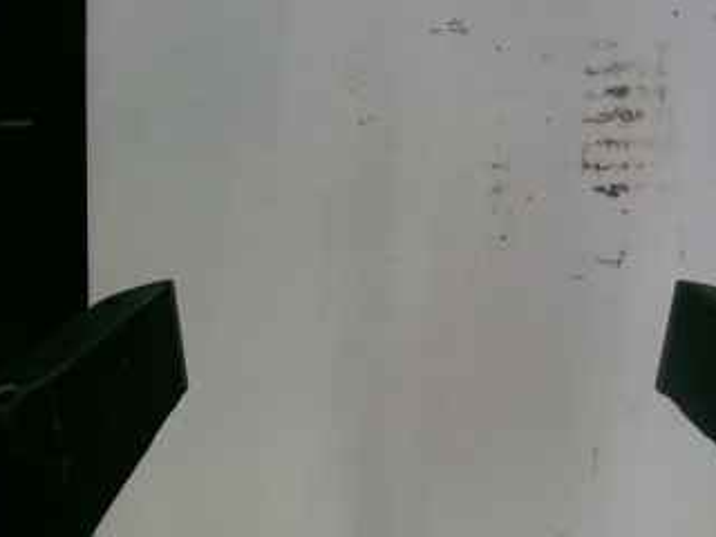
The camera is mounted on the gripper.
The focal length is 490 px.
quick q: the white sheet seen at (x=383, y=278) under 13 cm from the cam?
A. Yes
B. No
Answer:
B. No
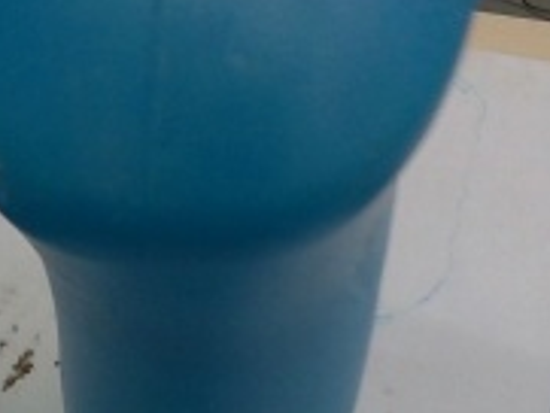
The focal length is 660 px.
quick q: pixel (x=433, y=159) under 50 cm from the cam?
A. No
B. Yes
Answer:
B. Yes
